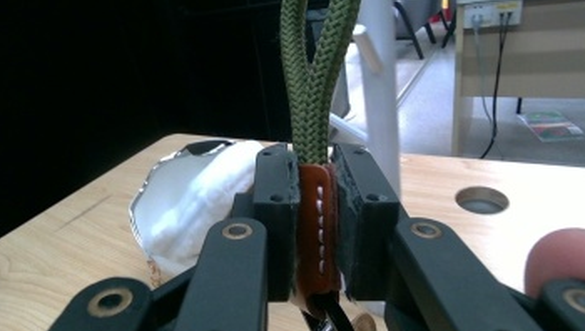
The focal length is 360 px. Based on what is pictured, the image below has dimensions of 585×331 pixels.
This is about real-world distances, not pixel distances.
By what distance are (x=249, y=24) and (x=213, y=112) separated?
424mm

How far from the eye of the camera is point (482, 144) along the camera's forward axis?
165.5 centimetres

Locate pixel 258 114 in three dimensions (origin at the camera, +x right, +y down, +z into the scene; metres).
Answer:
(-0.142, -0.211, 1.490)

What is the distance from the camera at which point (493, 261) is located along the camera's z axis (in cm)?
31.0

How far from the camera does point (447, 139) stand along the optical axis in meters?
1.802

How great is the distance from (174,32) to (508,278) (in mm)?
1315

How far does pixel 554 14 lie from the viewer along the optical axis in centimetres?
111.3

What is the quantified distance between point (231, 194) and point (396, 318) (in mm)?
190

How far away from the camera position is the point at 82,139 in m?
1.164

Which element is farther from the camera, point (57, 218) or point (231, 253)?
point (57, 218)

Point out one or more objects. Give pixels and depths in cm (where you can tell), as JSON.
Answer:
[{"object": "post", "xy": [380, 72], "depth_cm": 20.6}, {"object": "keychain strap", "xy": [318, 62]}]

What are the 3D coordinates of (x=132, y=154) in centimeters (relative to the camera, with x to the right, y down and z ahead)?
(-59.8, -4.1, 133.8)

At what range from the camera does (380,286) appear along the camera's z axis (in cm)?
8.5

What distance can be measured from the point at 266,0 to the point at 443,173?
3.411 ft

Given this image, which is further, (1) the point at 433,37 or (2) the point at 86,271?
(1) the point at 433,37

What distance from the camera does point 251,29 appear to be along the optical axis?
4.314 feet

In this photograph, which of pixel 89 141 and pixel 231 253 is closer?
pixel 231 253

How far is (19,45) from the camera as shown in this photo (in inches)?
38.67
